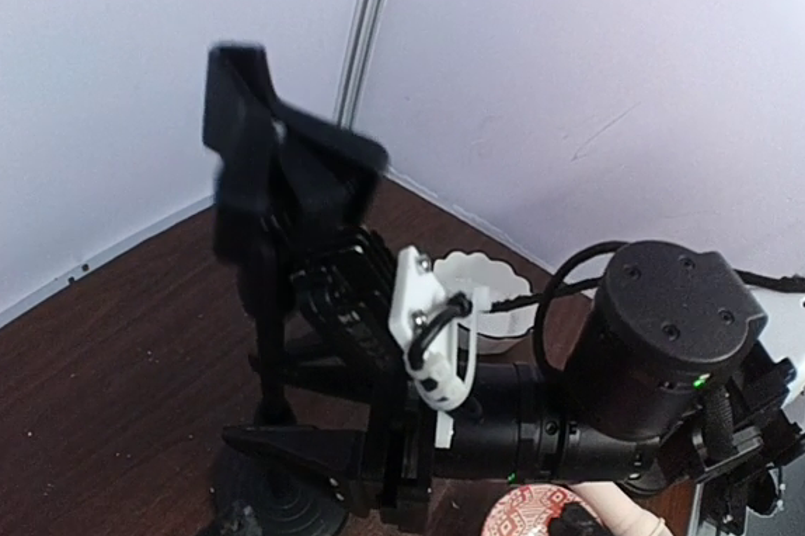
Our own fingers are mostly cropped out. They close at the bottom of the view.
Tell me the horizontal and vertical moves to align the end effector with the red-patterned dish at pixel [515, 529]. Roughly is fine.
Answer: Right: 9 cm; down: 25 cm
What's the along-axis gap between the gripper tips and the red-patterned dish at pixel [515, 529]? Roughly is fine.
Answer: Approximately 18 cm
